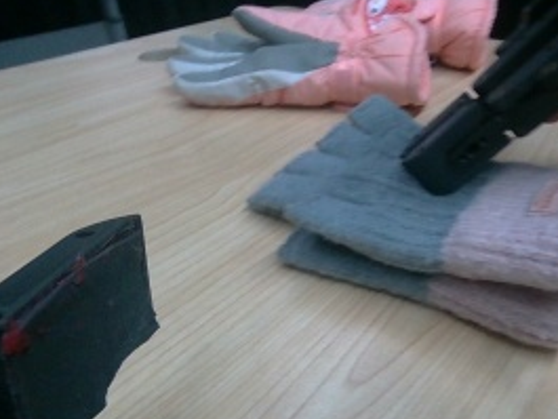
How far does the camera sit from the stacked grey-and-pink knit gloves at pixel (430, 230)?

170 millimeters

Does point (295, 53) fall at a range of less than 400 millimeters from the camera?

yes

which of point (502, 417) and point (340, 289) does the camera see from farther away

point (340, 289)

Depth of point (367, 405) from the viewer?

138 millimeters

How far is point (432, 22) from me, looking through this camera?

370 millimeters

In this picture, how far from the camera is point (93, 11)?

1616 millimeters

